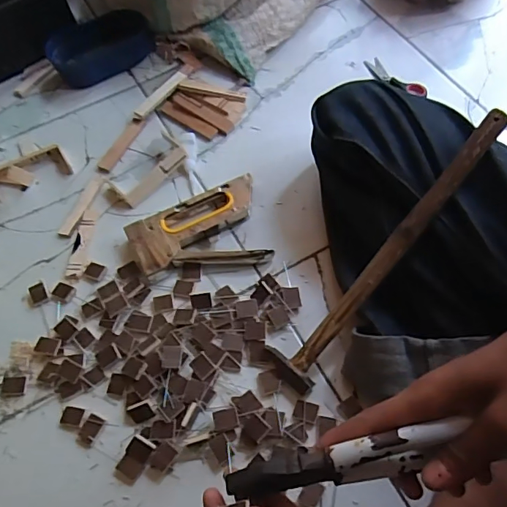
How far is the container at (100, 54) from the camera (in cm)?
73.0
